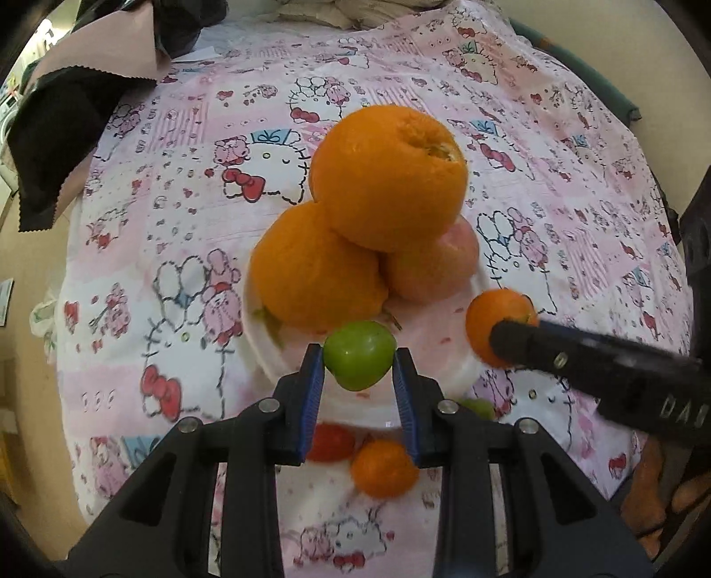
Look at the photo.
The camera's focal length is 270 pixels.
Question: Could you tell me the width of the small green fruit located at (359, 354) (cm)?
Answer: 3.2 cm.

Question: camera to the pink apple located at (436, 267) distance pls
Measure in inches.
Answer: 6.8 in.

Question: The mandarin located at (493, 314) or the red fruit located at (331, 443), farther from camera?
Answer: The red fruit.

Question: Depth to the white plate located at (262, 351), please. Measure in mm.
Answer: 167 mm.

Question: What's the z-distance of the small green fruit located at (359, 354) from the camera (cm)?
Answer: 11.1 cm.

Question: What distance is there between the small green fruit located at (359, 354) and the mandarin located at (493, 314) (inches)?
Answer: 2.8 in.

